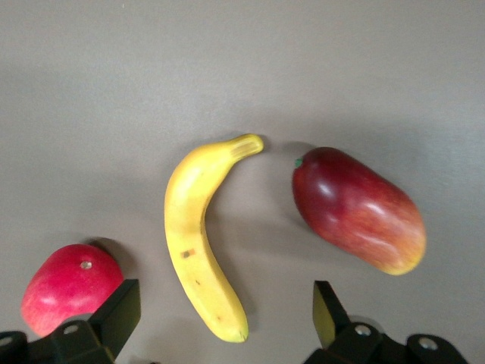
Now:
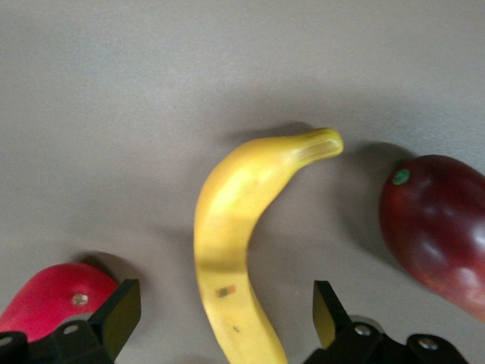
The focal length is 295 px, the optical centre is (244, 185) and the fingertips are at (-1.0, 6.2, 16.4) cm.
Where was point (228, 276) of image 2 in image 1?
[189, 242]
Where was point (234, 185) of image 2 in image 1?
[187, 176]
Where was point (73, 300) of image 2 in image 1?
[81, 265]
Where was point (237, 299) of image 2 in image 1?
[197, 259]
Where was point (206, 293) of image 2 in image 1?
[174, 256]
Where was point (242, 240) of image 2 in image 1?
[197, 215]
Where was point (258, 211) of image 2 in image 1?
[207, 194]
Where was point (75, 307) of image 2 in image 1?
[83, 269]
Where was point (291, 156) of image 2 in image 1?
[226, 154]
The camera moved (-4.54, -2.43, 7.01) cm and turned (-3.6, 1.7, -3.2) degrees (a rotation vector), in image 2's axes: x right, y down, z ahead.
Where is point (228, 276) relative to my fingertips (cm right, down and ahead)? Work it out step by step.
Same point in image 1: (189, 242)
Lens distortion: small
With the camera's turn undone = (189, 242) rotated by (3.6, -1.7, 3.2) degrees = (178, 220)
Shift in y = 220 − 276 = -56 px
Pixels from centre = 220 − 185 = 35 px
Depth = (focal length × move down − pixels from centre × move ahead) ÷ shift = (295 × (-2.43) − 35 × 7.01) ÷ (-56) = (-716.85 − 245.35) ÷ (-56) = -962.2 ÷ (-56) = 17.2 cm
Right of the camera = (x − centre x) × depth ÷ focal length = (228 − 244) × 17.2 ÷ 295 = -0.9 cm
Down from the camera = (y − centre y) × depth ÷ focal length = (276 − 185) × 17.2 ÷ 295 = 5.3 cm
Offset = (right, down, depth) − fingertips = (-0.9, 5.3, 17.2) − (-1.0, 6.2, 16.4) = (0.1, -0.9, 0.8) cm
Would the fingertips close on that exact spot? maybe
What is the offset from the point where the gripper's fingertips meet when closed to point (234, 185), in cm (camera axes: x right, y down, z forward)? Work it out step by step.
Same point in image 1: (187, 176)
Lens distortion: small
With the camera's turn undone = (187, 176) rotated by (3.6, -1.7, 3.2) degrees = (179, 154)
Shift in x = 179 − 234 = -55 px
Pixels from centre = 179 − 244 = -65 px
Depth = (focal length × move right − pixels from centre × move ahead) ÷ shift = (295 × (-4.54) − (-65) × 7.01) ÷ (-55) = (-1339.3 − (-455.65)) ÷ (-55) = -883.65 ÷ (-55) = 16.1 cm
Right of the camera = (x − centre x) × depth ÷ focal length = (234 − 244) × 16.1 ÷ 295 = -0.5 cm
Down from the camera = (y − centre y) × depth ÷ focal length = (185 − 185) × 16.1 ÷ 295 = 0.0 cm
Offset = (right, down, depth) − fingertips = (-0.5, 0.0, 16.1) − (-1.0, 6.2, 16.4) = (0.5, -6.2, -0.3) cm
Would the fingertips close on that exact spot? no
